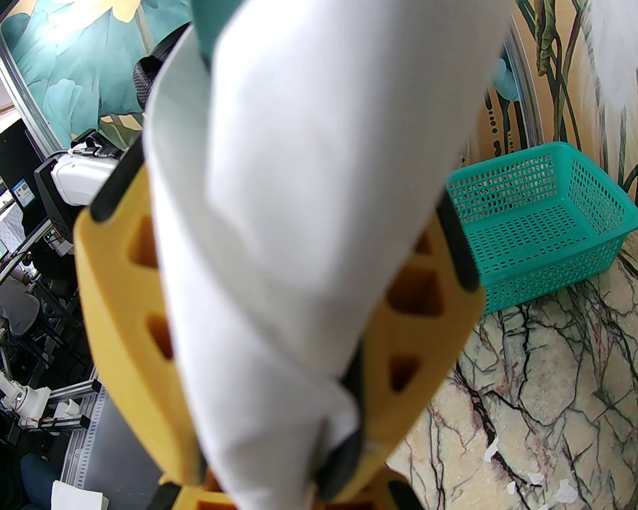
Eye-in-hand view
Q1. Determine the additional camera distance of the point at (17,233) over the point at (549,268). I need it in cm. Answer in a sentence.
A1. My estimate is 232.8 centimeters.

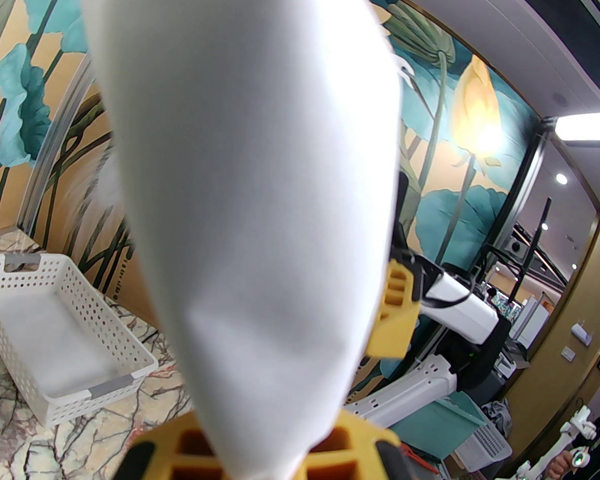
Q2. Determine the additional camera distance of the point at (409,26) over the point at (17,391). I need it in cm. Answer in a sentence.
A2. My estimate is 34.0 centimeters.

